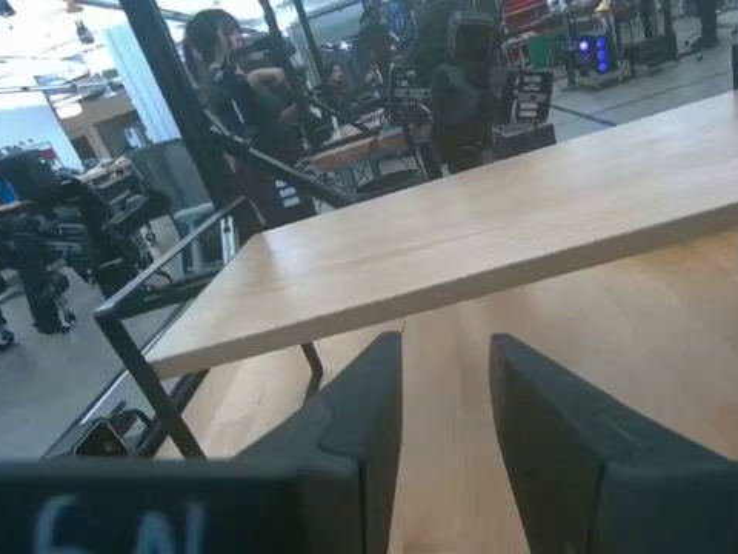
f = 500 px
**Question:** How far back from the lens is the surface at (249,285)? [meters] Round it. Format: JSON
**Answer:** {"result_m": 0.33}

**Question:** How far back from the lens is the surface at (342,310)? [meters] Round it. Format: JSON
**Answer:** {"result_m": 0.24}

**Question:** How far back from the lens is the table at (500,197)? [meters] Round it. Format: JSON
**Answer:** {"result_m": 0.32}

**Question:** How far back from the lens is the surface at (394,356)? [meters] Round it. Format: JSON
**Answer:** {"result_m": 0.09}

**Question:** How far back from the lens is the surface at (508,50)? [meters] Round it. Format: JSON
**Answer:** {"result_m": 0.59}

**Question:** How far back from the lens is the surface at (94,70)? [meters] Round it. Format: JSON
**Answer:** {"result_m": 2.37}

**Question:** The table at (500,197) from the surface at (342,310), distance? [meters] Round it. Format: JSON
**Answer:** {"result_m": 0.14}

